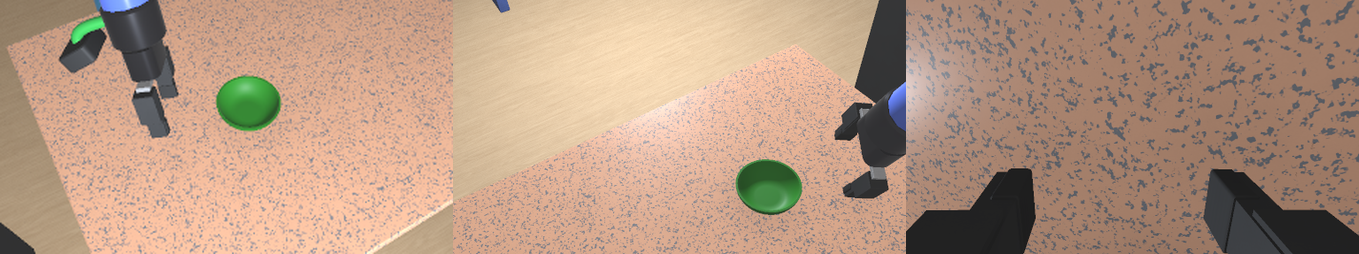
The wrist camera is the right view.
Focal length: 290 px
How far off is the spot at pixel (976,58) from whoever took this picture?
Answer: The spot at pixel (976,58) sits about 14.8 centimetres away.
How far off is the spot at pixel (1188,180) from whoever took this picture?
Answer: The spot at pixel (1188,180) sits about 15.4 centimetres away.
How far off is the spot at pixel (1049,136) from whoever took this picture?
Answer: The spot at pixel (1049,136) sits about 16.1 centimetres away.
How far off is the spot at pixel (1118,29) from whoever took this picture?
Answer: The spot at pixel (1118,29) sits about 12.6 centimetres away.
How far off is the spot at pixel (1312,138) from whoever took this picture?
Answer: The spot at pixel (1312,138) sits about 13.0 centimetres away.
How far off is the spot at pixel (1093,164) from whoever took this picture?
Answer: The spot at pixel (1093,164) sits about 16.3 centimetres away.
